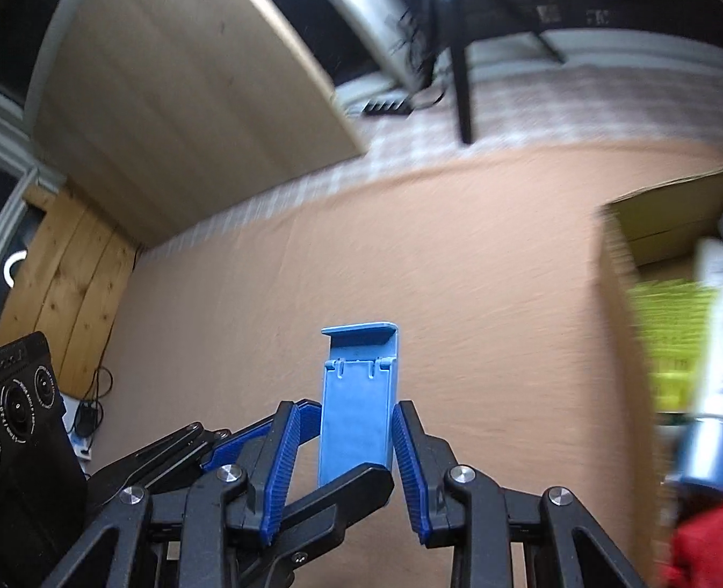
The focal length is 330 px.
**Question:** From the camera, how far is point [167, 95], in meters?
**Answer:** Roughly 0.309 meters.

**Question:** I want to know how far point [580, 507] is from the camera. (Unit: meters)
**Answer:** Roughly 0.055 meters.

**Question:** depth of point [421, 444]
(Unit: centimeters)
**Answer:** Roughly 8.9 centimeters.

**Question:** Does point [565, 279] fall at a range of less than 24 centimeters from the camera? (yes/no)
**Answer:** Yes.

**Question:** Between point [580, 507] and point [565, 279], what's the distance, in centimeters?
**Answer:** Roughly 15.1 centimeters.

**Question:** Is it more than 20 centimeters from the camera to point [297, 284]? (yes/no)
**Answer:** Yes.

